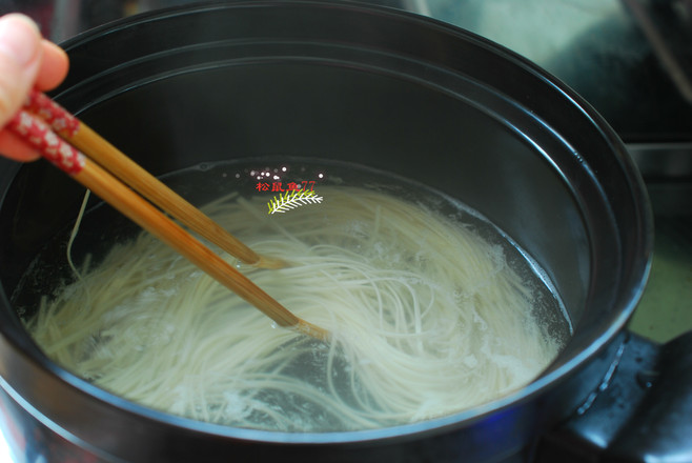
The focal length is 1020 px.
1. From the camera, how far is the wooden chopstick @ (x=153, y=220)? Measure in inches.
Approximately 11.2 inches.
